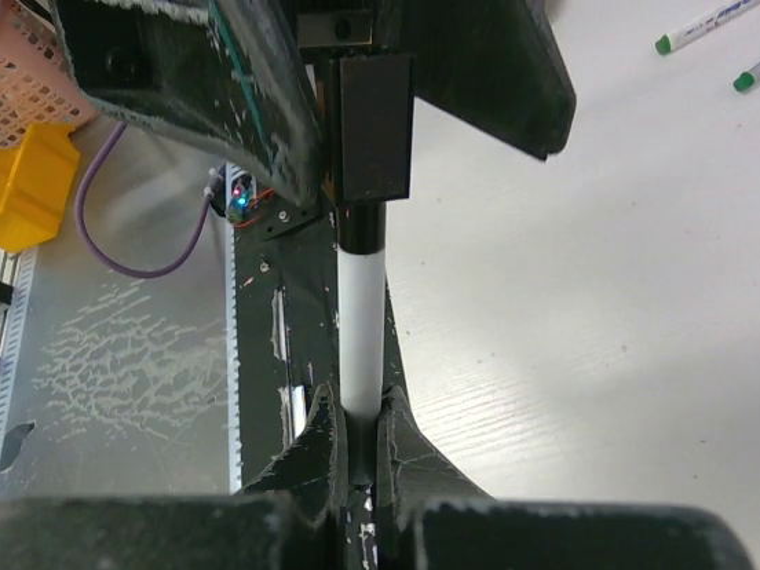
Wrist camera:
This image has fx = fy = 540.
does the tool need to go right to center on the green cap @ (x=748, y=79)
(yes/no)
yes

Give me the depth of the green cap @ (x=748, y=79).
Estimated at 14.0 in.

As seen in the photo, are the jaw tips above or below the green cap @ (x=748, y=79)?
The jaw tips appear below the green cap @ (x=748, y=79) in the photo.

